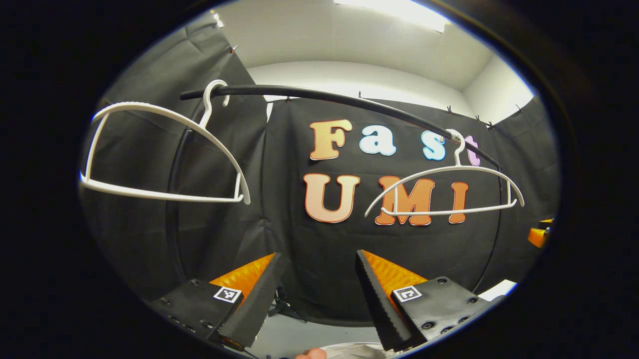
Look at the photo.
I want the one farther from the camera, the point at (288, 291) or the point at (201, 157). Answer in a sentence. From the camera's viewpoint, the farther of the point at (288, 291) and the point at (201, 157) is the point at (288, 291).
Camera distance of the point at (411, 87), in mm? Roughly is fine. Answer in a sentence. The range from the camera to the point at (411, 87) is 1081 millimeters.
The point at (301, 183) — depth, in mm? Roughly is fine. Answer in a sentence. From the viewpoint of this photo, the point at (301, 183) is 922 millimeters away.
